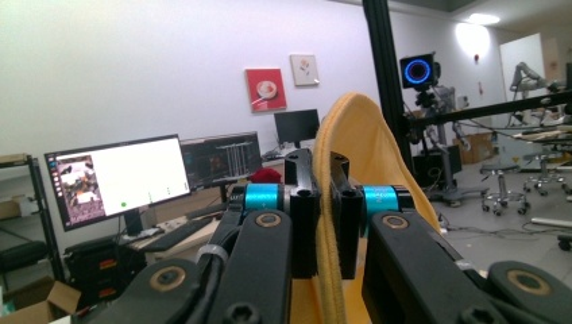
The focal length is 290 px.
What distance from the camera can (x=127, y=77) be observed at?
2.78 metres

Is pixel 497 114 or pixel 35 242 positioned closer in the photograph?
pixel 497 114

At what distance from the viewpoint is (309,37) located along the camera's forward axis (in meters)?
3.90

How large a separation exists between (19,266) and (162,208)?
104.4cm

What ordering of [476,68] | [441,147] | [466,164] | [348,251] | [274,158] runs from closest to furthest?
[348,251], [274,158], [441,147], [466,164], [476,68]

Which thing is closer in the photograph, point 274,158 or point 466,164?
point 274,158

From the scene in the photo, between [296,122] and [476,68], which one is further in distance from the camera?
[476,68]

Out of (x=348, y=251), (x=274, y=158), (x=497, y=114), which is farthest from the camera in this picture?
(x=274, y=158)

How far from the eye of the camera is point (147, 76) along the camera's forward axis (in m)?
2.87

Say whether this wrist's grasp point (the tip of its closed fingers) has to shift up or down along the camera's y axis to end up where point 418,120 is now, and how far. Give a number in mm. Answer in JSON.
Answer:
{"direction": "up", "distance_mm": 195}

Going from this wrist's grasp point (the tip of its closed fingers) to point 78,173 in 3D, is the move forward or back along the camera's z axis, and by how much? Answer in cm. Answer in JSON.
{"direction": "forward", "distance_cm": 126.7}

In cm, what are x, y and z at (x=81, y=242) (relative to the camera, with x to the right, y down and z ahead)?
(-177.5, 69.8, 251.8)

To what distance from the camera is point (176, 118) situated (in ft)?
9.83

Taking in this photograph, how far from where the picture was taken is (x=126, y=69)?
277.4 cm

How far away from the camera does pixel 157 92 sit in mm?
2909

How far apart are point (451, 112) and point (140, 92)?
8.822ft

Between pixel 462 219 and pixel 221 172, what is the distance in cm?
230.4

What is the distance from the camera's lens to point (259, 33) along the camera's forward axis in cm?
354.3

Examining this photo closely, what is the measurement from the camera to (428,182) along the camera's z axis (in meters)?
3.73

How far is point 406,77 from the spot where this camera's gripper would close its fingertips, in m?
1.26

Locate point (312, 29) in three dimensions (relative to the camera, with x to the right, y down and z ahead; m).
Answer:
(0.351, -1.790, 3.936)

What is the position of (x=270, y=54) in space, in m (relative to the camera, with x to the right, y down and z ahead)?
(-0.194, -1.317, 3.597)

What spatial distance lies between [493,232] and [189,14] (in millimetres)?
3561

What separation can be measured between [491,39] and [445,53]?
1.16 metres

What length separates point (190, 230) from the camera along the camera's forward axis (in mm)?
1466

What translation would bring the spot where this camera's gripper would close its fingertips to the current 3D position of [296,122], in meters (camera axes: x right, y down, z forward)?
(0.111, -0.492, 3.475)

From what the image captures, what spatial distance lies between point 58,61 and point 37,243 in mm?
1522
